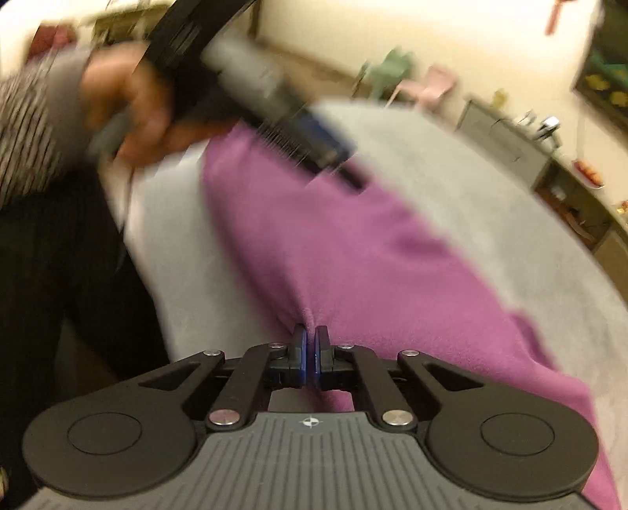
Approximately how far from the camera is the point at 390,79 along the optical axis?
6.602 feet

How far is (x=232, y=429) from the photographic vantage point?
2.10 inches

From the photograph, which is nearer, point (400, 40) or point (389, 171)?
point (389, 171)

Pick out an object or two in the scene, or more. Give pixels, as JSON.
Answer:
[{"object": "striped sleeve", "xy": [24, 130]}, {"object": "purple garment", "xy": [353, 243]}]

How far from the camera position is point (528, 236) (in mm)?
381

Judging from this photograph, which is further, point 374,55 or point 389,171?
point 374,55

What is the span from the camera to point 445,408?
5.6 cm

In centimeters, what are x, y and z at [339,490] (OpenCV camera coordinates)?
(0.4, 3.9, 4.0)

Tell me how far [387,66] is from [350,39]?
66.9cm

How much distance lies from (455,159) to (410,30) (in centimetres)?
219.5

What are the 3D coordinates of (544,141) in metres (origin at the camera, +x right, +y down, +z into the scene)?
(1.324, -0.732, 1.213)

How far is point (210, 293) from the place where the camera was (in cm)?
21.4

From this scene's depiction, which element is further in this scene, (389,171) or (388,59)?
(388,59)

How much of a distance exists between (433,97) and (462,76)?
301 mm

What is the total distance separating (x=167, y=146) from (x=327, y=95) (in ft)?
7.64

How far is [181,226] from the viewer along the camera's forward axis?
25.0cm

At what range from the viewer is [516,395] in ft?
0.18

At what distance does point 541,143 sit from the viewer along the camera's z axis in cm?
115.6
